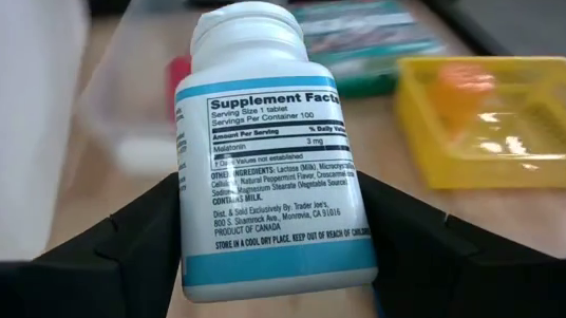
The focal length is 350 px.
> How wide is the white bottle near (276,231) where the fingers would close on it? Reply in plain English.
Roughly 45 mm.
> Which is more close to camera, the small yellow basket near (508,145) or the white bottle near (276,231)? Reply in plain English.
The white bottle, by the look of it.
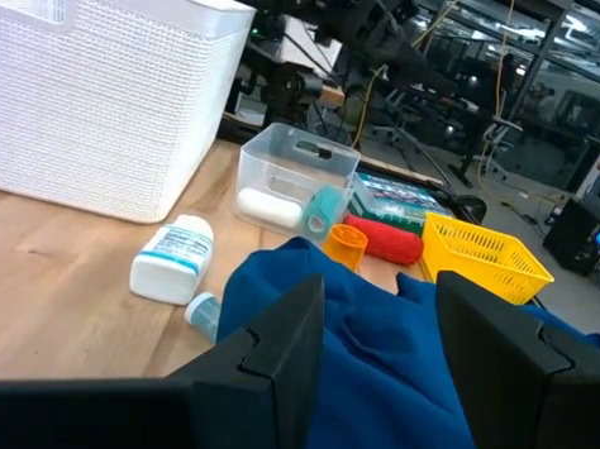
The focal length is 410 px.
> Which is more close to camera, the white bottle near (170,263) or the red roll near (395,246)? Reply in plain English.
The white bottle, by the look of it.
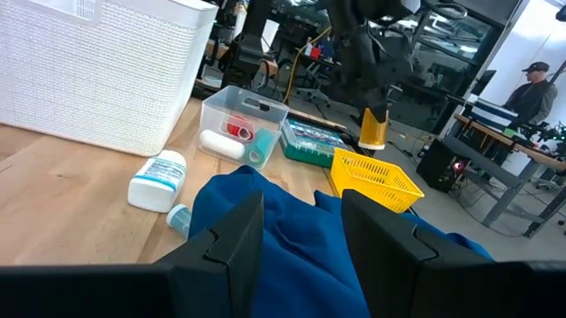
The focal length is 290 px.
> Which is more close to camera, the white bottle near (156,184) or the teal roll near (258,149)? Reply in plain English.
The white bottle, by the look of it.
